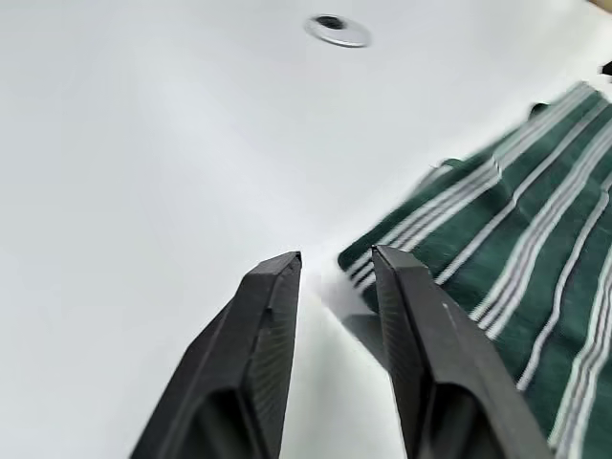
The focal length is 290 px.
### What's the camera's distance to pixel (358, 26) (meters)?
Approx. 0.318 meters

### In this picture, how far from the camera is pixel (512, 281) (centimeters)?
Approx. 14.3 centimeters

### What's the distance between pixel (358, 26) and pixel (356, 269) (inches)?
Approx. 12.4 inches

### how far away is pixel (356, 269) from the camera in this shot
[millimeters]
Approx. 129 millimeters

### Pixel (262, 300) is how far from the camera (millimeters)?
Approx. 66 millimeters

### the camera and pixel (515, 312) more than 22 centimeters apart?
No

